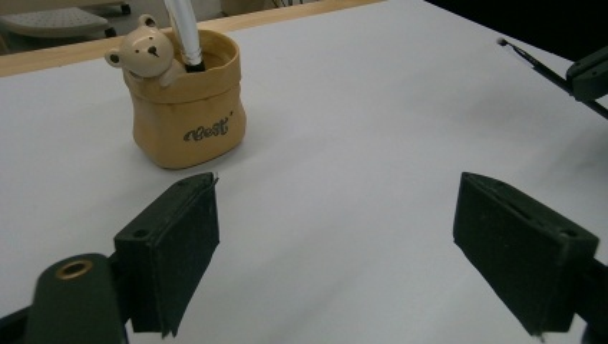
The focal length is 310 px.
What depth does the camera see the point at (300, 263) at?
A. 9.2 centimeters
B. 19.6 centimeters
B

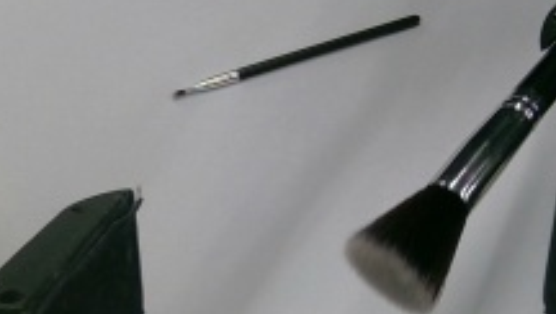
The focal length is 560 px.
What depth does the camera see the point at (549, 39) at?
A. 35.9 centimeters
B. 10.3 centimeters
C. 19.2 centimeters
C

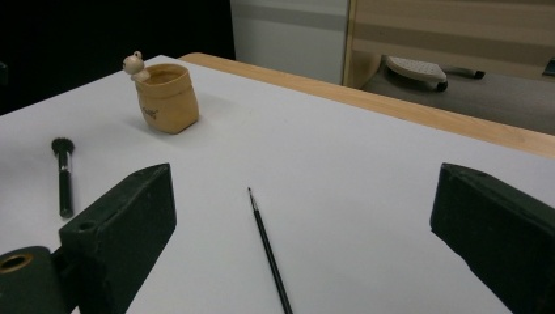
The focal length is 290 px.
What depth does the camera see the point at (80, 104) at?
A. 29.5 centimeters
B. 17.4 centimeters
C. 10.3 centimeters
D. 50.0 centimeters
D

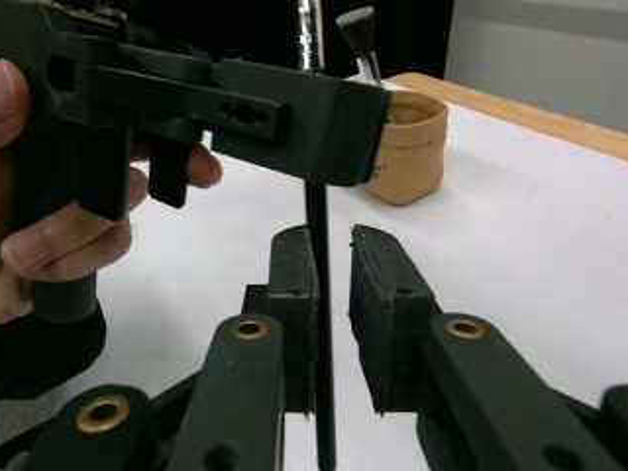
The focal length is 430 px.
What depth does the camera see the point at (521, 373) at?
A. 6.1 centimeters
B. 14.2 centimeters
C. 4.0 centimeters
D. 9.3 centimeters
A

